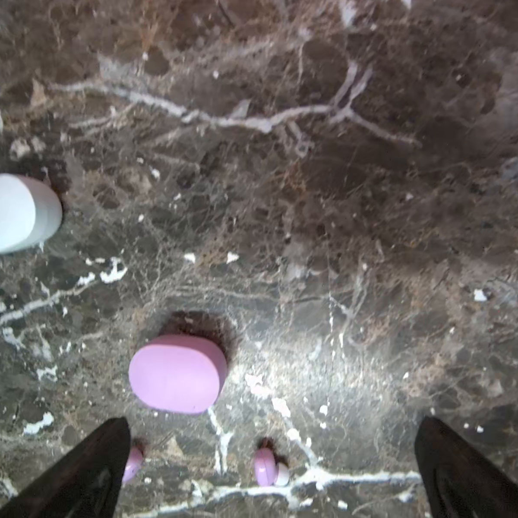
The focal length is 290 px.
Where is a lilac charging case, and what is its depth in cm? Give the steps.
Pixel: (180, 365)
Edge pixels: (129, 366), (224, 380)
Size in the image = sqrt((224 - 129)^2 + (380 - 366)^2) = 96 px
True size: about 6.1 cm
Distance = focal length * true size / size in the image = 290 * 6.1 / 96 = 18.4 cm
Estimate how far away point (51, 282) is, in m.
0.209
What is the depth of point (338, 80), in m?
0.164
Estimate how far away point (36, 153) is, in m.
0.197
